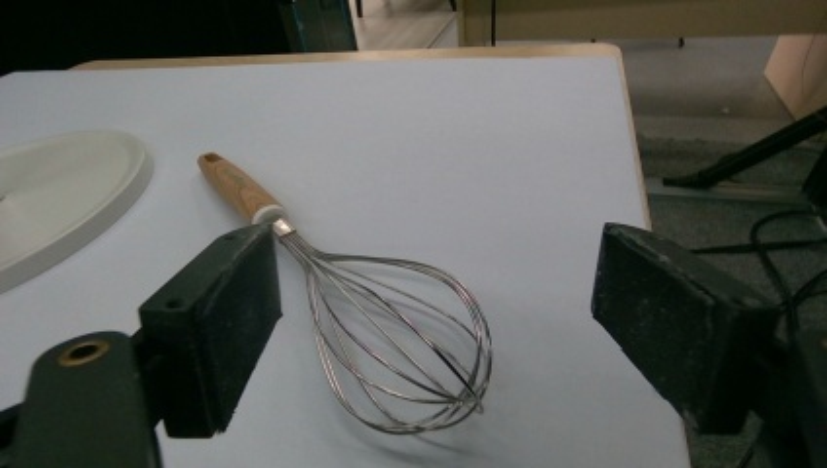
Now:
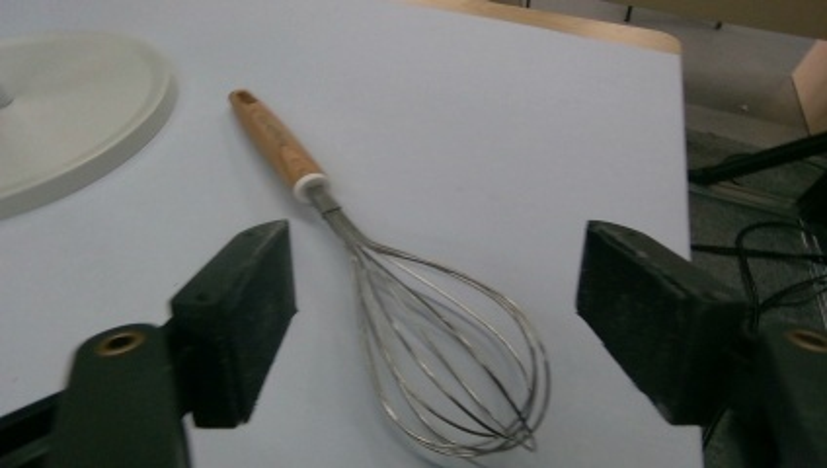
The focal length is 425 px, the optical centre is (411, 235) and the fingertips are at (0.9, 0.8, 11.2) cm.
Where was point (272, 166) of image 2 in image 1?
[234, 209]
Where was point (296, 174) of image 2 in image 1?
[254, 209]
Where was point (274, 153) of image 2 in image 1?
[235, 196]
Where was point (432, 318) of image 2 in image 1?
[385, 312]
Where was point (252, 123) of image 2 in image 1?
[216, 177]
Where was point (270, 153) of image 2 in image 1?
[232, 197]
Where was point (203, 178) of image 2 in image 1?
[175, 232]
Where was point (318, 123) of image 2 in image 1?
[280, 169]
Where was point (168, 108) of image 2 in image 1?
[145, 179]
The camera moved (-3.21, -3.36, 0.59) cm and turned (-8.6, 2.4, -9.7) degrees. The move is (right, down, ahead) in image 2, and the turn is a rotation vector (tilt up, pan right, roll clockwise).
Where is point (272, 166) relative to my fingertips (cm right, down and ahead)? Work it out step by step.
In image 1: (234, 209)
Lens distortion: small
With the camera's turn undone = (234, 209) rotated by (8.6, -2.4, 9.7) degrees = (221, 110)
Disparity in y = 110 - 166 = -56 px
Pixels from centre = 110 - 235 = -125 px
Depth = (focal length × move down - pixels from centre × move ahead) / disparity = (425 × (-3.36) - (-125) × 0.59) / (-56) = (-1428 - (-73.75)) / (-56) = -1354.25 / (-56) = 24.2 cm
Right of the camera = (x - centre x) × depth / focal length = (272 - 411) × 24.2 / 425 = -7.9 cm
Down from the camera = (y - centre y) × depth / focal length = (166 - 235) × 24.2 / 425 = -3.9 cm
From the fingertips = (right, down, depth) - fingertips = (-7.9, -3.9, 24.2) - (0.9, 0.8, 11.2) = (-8.8, -4.7, 13.0) cm
Between the fingers? no
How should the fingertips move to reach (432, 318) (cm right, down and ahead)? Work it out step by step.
In image 1: (385, 312)
Lens distortion: small
With the camera's turn undone = (385, 312) rotated by (8.6, -2.4, 9.7) degrees = (361, 241)
Disparity in y = 241 - 318 = -77 px
Pixels from centre = 241 - 235 = 6 px
Depth = (focal length × move down - pixels from centre × move ahead) / disparity = (425 × (-3.36) - 6 × 0.59) / (-77) = (-1428 - 3.54) / (-77) = -1431.54 / (-77) = 18.6 cm
Right of the camera = (x - centre x) × depth / focal length = (432 - 411) × 18.6 / 425 = 0.9 cm
Down from the camera = (y - centre y) × depth / focal length = (318 - 235) × 18.6 / 425 = 3.6 cm
From the fingertips = (right, down, depth) - fingertips = (0.9, 3.6, 18.6) - (0.9, 0.8, 11.2) = (0.0, 2.8, 7.4) cm
Between the fingers? no
